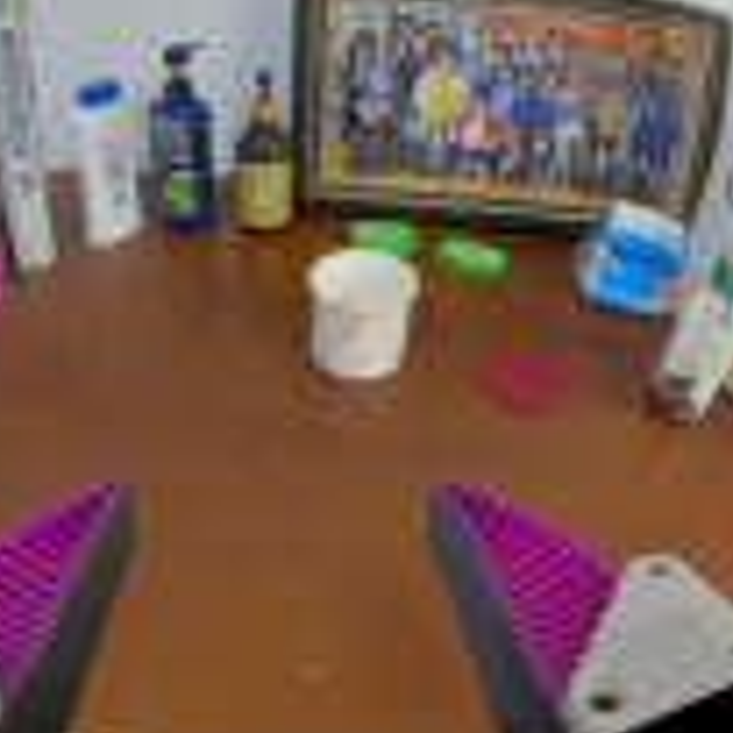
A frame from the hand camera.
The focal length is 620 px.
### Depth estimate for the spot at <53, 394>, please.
52.6 centimeters

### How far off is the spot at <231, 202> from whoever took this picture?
81.2 centimeters

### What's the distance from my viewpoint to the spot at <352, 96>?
72.8 centimeters

